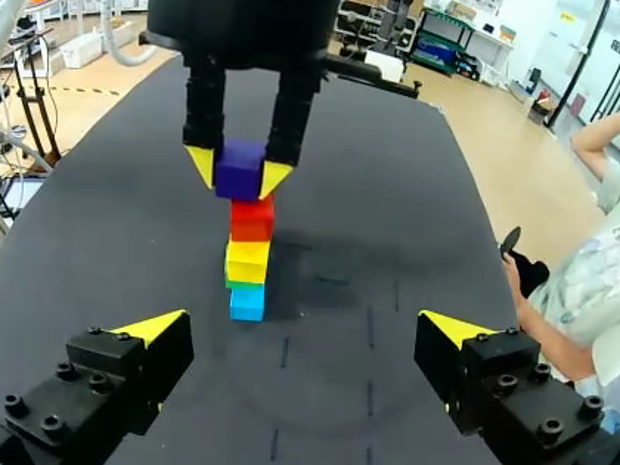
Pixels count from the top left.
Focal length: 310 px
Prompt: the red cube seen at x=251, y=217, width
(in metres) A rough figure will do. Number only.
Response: 0.03

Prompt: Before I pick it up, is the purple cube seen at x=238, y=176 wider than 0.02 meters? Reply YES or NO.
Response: YES

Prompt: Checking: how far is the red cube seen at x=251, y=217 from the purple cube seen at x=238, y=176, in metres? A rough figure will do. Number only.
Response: 0.03

